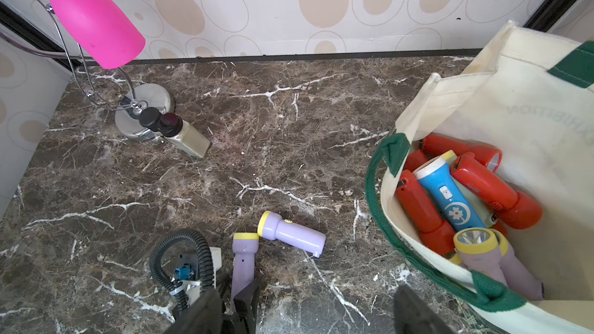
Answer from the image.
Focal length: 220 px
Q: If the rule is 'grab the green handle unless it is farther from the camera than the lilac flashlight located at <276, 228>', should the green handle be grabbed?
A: yes
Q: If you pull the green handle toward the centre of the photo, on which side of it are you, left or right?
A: left
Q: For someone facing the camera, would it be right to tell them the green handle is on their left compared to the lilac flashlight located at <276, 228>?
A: yes
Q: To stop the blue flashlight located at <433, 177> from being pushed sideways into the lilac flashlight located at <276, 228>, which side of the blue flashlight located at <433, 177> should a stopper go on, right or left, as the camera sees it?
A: left
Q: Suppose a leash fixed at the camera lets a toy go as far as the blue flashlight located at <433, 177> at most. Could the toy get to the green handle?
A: yes
